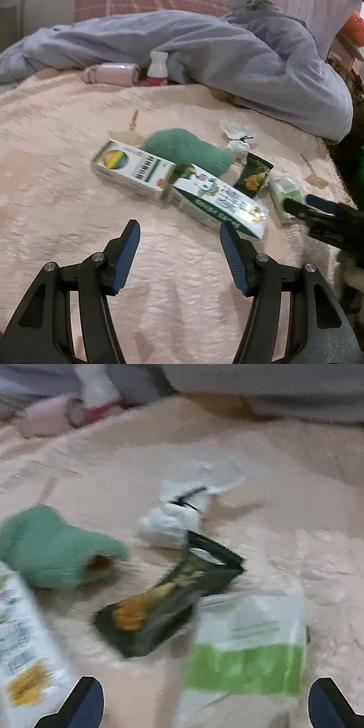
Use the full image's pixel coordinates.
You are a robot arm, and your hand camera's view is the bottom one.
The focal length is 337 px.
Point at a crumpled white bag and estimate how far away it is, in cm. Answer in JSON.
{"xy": [176, 515], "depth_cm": 22.2}
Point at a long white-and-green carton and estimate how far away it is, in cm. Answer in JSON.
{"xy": [7, 629], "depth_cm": 17.2}
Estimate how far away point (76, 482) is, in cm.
33.9
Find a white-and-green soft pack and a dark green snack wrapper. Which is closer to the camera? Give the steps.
White-and-green soft pack: at (247, 667), depth ≈ 14.6 cm
Dark green snack wrapper: at (165, 607), depth ≈ 18.0 cm
Compare the depths: 14.6 < 18.0
Closer to the camera: white-and-green soft pack
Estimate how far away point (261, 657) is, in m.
0.147
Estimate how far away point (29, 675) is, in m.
0.149
